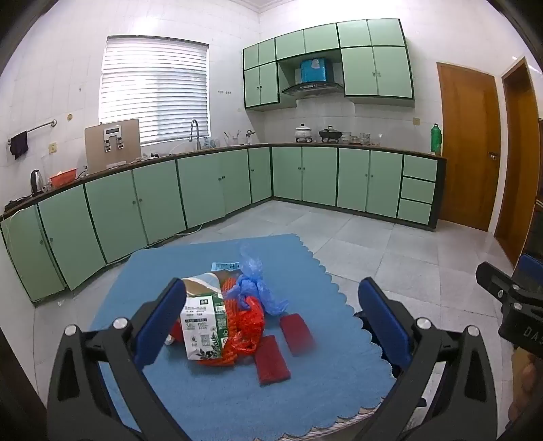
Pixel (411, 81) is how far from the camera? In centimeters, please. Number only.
143.9
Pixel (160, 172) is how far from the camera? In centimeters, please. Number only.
158.7
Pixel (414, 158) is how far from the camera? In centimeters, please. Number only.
166.4
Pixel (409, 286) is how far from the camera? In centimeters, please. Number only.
109.8
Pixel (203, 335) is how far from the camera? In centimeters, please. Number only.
26.0
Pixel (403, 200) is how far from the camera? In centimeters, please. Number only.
188.1
